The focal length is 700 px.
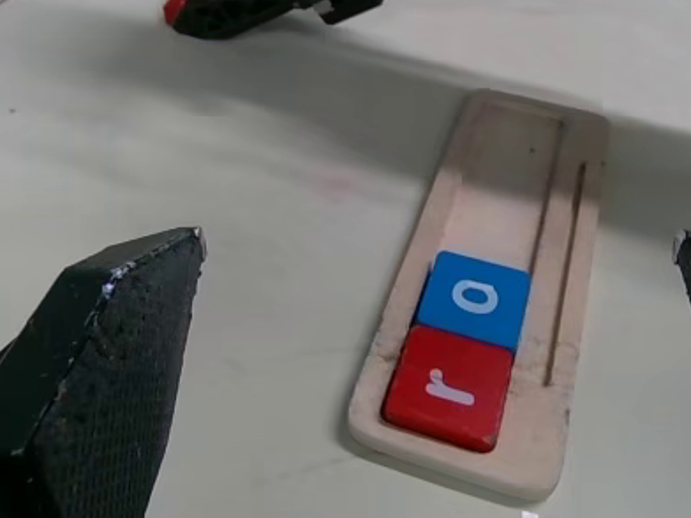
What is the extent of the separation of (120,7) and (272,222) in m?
0.16

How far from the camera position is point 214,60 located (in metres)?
0.31

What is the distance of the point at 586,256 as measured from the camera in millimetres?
241

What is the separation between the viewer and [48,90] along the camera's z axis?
29.5 centimetres

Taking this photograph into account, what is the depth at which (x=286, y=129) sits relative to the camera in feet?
0.93

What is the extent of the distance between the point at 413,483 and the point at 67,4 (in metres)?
0.28

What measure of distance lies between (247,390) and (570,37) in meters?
0.24

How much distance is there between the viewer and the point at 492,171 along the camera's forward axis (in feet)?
0.87

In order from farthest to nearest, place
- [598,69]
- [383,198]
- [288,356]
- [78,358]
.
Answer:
[598,69]
[383,198]
[288,356]
[78,358]

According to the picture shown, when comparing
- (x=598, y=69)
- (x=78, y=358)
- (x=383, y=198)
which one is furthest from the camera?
(x=598, y=69)

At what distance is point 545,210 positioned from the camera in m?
0.25

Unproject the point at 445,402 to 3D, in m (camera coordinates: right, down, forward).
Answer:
(0.028, 0.040, 0.198)

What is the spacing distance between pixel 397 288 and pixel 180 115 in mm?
123

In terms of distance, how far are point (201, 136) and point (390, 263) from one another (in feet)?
0.31

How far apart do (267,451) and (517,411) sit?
0.234 feet

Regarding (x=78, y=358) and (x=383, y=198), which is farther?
(x=383, y=198)

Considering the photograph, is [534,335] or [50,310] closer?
[50,310]

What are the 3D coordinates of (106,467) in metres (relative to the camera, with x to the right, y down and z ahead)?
(-0.024, 0.021, 0.073)

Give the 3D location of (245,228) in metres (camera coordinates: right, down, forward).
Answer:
(-0.035, -0.011, 0.249)

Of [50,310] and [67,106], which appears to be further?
[67,106]

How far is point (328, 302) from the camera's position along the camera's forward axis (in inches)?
9.07

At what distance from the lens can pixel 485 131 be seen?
0.927 ft

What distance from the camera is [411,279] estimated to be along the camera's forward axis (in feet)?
0.76
